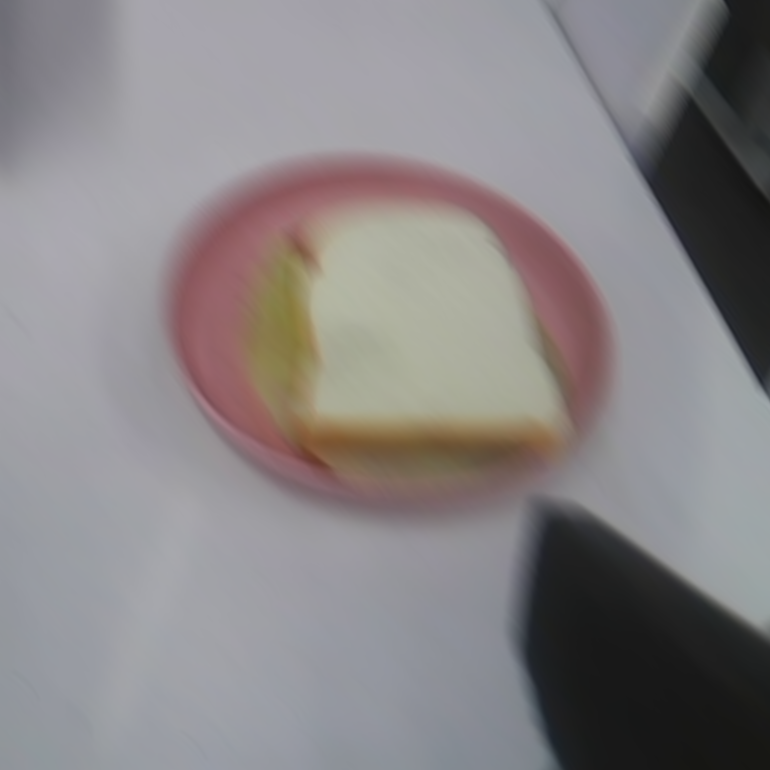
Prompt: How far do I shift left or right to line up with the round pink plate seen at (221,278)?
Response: For the round pink plate seen at (221,278): 10 millimetres left.

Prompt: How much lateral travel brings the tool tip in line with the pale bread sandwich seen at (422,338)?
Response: About 76 millimetres right, I think.

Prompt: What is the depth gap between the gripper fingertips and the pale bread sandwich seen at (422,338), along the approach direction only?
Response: Approximately 263 millimetres.

